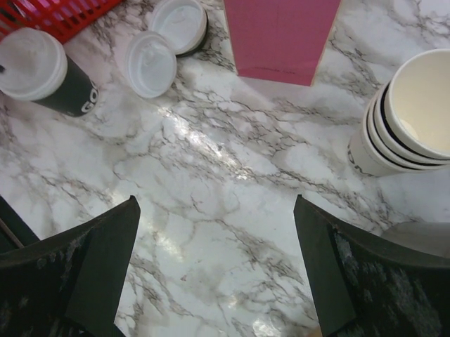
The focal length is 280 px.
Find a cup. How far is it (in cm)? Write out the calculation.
Position in the image: (418, 96)
Endpoints: (416, 55), (416, 153)
Apparent size = 153 - 55 = 98 px
Actual size ≈ 7.6 cm
Depth = focal length · actual size / apparent size = 280 · 7.6 / 98 = 21.7 cm
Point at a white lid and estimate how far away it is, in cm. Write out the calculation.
Position in the image: (150, 60)
Endpoints: (151, 31), (151, 97)
Apparent size = 97 - 31 = 66 px
Actual size ≈ 9.2 cm
Depth = focal length · actual size / apparent size = 280 · 9.2 / 66 = 39.0 cm
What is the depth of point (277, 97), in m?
0.394
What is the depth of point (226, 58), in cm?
41.6
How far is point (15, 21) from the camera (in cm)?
38.3
